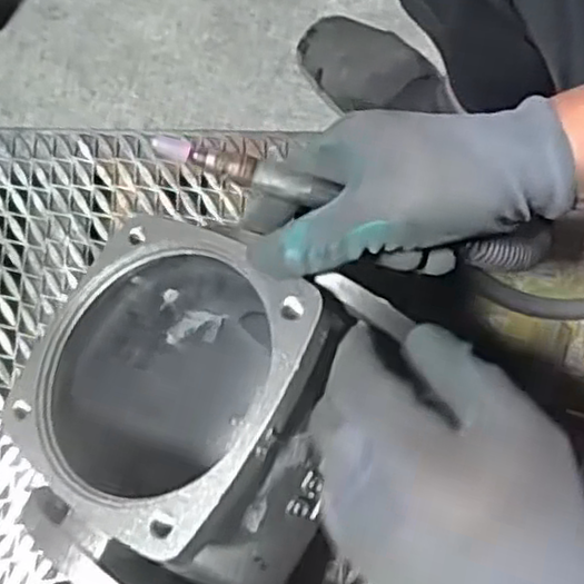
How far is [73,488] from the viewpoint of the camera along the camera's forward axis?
370 millimetres

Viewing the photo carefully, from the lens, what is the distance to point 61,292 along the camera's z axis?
1.858ft

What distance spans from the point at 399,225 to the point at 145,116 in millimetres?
510

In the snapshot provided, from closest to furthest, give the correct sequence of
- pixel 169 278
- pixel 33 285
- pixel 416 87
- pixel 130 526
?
pixel 130 526
pixel 169 278
pixel 33 285
pixel 416 87

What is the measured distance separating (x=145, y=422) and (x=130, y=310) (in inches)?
3.19

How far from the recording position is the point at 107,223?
0.580m

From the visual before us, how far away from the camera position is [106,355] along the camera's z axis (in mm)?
448

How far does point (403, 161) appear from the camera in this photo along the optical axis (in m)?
0.356

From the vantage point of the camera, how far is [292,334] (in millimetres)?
363

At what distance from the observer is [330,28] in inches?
30.69

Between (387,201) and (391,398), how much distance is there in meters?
0.093

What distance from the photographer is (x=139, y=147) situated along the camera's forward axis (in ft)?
1.917

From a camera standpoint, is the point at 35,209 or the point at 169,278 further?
the point at 35,209

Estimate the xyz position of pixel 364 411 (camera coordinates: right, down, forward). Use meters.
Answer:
(0.029, 0.048, 0.320)

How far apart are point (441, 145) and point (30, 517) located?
27.8 centimetres

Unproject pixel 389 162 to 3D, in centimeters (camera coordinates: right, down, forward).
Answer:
(4.5, -6.1, 35.8)

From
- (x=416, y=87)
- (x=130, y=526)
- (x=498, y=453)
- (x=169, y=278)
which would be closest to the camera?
(x=498, y=453)

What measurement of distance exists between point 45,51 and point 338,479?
645mm

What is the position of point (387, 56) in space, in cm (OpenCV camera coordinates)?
(9.6, -23.9, 76.7)

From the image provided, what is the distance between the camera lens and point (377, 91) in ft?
2.472

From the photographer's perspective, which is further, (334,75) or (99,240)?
(334,75)

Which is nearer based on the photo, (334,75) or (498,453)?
(498,453)

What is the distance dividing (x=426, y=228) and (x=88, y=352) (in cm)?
20.8
